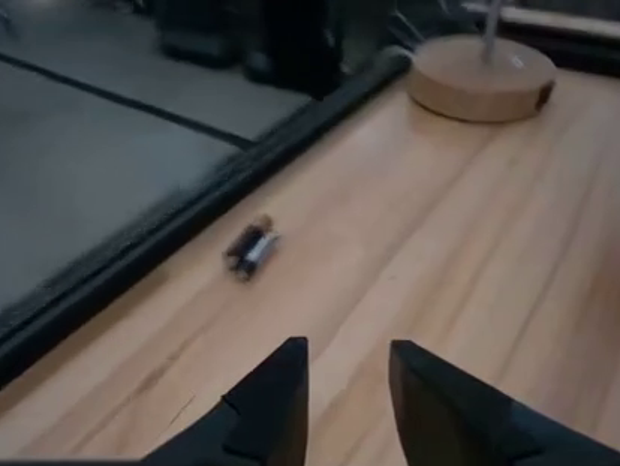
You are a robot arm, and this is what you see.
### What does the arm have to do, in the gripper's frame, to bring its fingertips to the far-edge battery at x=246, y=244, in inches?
2.0 in to the left, 1.5 in down and 8.8 in forward.

